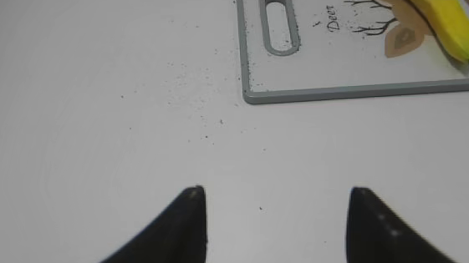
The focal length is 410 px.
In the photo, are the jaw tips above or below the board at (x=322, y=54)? below
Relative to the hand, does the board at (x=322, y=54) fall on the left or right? right
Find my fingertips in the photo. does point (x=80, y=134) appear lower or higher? higher
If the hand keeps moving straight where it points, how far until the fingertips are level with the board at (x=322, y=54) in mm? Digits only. 342
